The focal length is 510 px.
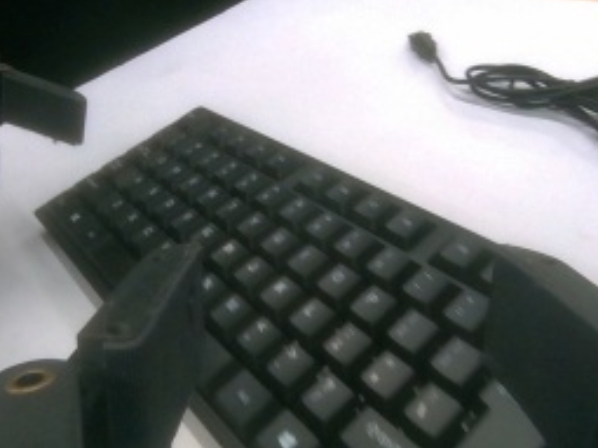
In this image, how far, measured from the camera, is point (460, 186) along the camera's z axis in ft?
0.866

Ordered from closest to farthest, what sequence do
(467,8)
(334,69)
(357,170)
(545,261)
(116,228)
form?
1. (545,261)
2. (116,228)
3. (357,170)
4. (334,69)
5. (467,8)

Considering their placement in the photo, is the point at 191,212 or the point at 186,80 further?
the point at 186,80

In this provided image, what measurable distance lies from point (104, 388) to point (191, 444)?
0.136 meters

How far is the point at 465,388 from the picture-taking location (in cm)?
15.8

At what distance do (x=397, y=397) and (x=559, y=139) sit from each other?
0.611 ft

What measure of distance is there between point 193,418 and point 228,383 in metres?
0.027

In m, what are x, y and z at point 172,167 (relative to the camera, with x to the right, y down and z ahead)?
(-0.073, -0.032, 0.296)

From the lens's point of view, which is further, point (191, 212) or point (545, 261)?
point (191, 212)

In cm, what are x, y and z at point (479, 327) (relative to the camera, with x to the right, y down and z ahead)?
(6.2, 3.5, 17.3)

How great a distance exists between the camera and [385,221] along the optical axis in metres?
0.226

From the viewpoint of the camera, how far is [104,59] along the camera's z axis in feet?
1.792

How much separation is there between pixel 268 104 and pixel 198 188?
0.126 meters

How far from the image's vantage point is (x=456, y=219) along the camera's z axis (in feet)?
0.809

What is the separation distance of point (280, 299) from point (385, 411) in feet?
0.205

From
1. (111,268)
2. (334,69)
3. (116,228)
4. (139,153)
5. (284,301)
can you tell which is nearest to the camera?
(284,301)

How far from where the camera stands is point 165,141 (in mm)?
325

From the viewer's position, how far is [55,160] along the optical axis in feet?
1.235

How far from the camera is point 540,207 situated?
0.789ft

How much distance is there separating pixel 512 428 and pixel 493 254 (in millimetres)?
70

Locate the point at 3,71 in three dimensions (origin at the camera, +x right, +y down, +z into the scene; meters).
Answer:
(-0.136, -0.070, 0.237)

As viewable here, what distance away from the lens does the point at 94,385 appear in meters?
0.067
